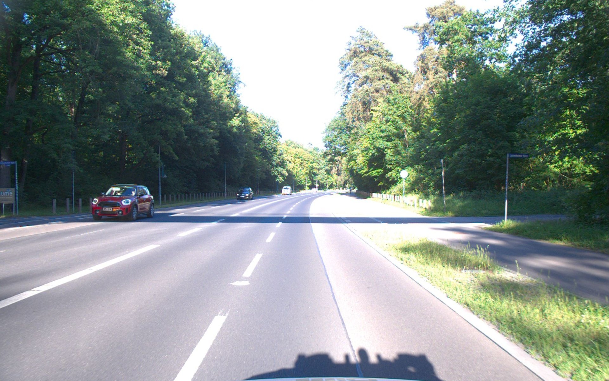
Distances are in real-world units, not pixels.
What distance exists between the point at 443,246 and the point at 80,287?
9.22 meters

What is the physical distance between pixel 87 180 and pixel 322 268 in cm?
3621

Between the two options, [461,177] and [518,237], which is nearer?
[518,237]

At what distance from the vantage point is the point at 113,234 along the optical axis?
54.4 ft

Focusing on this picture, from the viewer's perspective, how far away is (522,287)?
7.94 m

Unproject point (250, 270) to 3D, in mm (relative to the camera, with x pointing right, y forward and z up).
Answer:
(-1123, 9775, -1500)

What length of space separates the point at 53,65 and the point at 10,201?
18837 mm

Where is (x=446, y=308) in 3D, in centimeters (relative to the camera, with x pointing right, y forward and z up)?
(182, 680, -154)

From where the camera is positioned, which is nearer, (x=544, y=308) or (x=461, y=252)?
(x=544, y=308)

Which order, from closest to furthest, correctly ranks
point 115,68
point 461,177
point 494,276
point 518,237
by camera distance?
point 494,276 → point 518,237 → point 115,68 → point 461,177

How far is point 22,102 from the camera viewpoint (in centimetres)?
3503

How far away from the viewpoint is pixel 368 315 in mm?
6388

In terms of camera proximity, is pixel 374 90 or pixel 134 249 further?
pixel 374 90

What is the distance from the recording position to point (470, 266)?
10412mm

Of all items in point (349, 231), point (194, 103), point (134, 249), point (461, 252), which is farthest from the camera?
point (194, 103)

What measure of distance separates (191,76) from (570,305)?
4617cm

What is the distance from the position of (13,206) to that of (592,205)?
100.0 feet

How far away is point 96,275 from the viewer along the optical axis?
29.6 ft

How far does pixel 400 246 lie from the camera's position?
44.8 feet

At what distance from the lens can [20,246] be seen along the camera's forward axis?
42.6 feet

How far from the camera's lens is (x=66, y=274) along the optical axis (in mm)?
9101

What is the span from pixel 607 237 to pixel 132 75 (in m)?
22.6

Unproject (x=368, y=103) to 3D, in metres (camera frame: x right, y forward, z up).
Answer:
(9.01, 77.91, 12.08)
